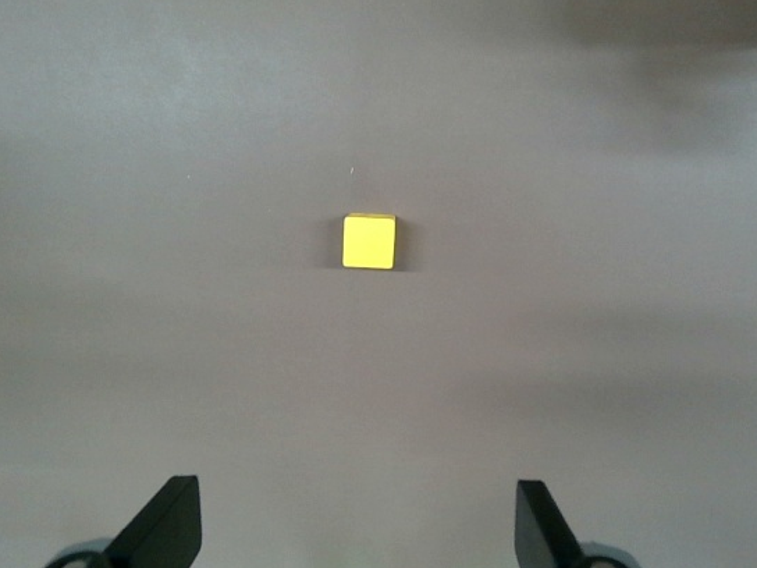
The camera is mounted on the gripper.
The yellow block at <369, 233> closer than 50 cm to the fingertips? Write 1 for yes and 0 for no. 1
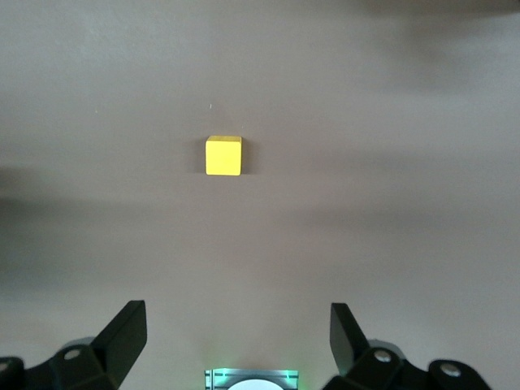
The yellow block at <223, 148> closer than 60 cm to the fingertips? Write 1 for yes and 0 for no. 1
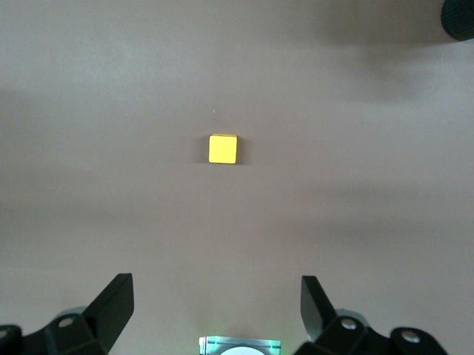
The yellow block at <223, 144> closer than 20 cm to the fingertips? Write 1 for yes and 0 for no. 0
